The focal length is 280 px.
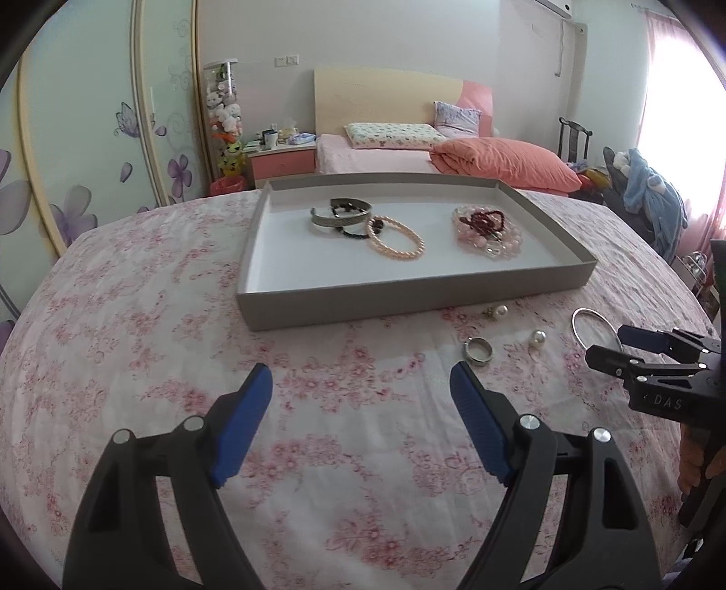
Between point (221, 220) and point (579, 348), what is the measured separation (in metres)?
0.397

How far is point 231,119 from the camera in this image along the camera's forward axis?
4.879ft

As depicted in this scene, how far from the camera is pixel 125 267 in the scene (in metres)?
0.234

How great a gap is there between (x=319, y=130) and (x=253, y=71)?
0.725 m

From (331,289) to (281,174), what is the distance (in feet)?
6.022

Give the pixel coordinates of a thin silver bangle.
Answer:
(595, 329)

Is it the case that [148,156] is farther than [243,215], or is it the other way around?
[148,156]

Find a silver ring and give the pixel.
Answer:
(478, 352)

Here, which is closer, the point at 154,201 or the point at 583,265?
the point at 583,265

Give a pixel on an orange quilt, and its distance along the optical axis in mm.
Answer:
[504, 161], 1005 mm

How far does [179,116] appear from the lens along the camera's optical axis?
1191mm

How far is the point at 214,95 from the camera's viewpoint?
4.325 feet

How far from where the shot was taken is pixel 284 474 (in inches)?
4.55

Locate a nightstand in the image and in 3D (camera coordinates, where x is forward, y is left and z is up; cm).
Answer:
(284, 164), at (167.3, 52.2, 88.7)

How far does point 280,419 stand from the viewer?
138 millimetres

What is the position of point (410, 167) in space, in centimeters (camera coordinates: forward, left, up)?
(134.7, -25.4, 68.0)

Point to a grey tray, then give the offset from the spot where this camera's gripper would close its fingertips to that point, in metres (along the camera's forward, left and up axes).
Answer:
(409, 297), offset (0.054, -0.031, 0.034)

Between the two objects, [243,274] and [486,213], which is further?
[486,213]

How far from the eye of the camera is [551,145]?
2.162 metres

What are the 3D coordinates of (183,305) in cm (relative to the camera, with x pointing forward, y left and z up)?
(19.8, 14.9, -0.7)

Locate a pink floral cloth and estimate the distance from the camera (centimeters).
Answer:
(182, 318), 18.7 centimeters

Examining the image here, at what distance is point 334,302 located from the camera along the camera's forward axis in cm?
17.5

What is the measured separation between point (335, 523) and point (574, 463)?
0.105 meters
